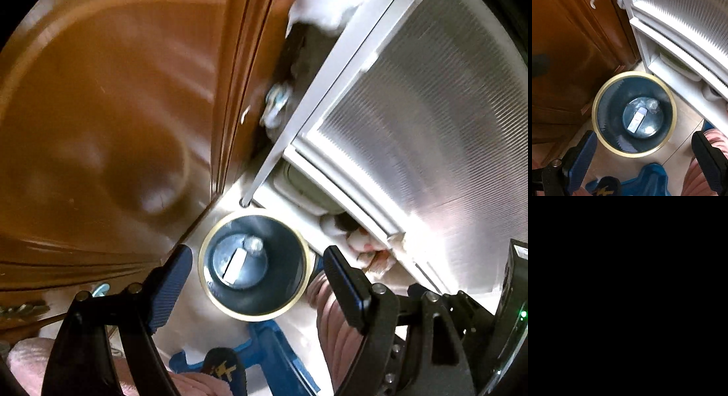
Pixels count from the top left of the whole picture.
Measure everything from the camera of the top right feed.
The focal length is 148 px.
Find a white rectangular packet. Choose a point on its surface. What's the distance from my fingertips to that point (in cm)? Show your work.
Where the fingertips would meet: pixel (645, 136), depth ≈ 12.9 cm
White rectangular packet: pixel (636, 119), depth ≈ 60.5 cm
Ahead = object depth - fingertip depth = 60.5 - 12.9 = 47.6 cm
Right of the fingertips ≈ -3.2 cm
Down from the fingertips ≈ 5.9 cm
Total distance = sqrt(ahead^2 + right^2 + down^2) = sqrt(47.6^2 + (-3.2)^2 + 5.9^2) = 48.1 cm
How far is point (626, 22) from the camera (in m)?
0.36
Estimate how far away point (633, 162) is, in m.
0.58
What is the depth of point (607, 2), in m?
0.26
